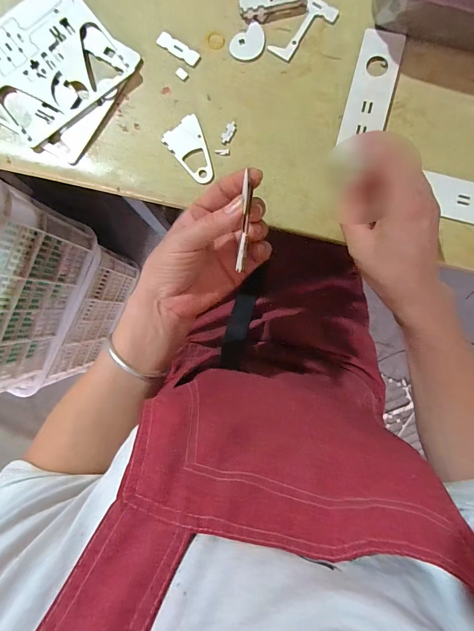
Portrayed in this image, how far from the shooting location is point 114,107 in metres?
0.365

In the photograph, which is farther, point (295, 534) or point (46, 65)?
point (46, 65)

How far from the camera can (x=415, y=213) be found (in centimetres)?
25.6

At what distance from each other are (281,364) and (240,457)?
25.9cm

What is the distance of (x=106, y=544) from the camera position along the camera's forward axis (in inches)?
6.74

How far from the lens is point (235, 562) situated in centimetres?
17.1

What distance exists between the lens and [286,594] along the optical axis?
0.514ft

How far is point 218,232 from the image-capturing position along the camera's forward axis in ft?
0.901

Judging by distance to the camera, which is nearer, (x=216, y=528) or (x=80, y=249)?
(x=216, y=528)

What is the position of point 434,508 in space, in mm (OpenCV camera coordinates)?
(123, 120, 204)

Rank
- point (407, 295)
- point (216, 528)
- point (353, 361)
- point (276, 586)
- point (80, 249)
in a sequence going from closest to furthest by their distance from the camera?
point (276, 586) → point (216, 528) → point (407, 295) → point (353, 361) → point (80, 249)

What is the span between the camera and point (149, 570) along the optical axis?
16.4cm

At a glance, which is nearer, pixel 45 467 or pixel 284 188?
pixel 45 467

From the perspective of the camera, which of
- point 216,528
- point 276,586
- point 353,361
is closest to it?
point 276,586

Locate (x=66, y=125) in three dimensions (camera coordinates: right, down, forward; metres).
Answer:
(-0.187, -0.209, 0.359)

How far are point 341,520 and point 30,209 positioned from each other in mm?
628

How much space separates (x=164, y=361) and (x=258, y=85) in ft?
1.047

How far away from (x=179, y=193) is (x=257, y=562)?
0.332 meters

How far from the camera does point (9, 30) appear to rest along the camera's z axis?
1.190 ft

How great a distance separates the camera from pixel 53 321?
76.3cm

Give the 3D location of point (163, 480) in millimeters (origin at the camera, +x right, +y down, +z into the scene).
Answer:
(-46, 103, 205)

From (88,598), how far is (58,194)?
970mm

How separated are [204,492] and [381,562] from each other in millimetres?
107
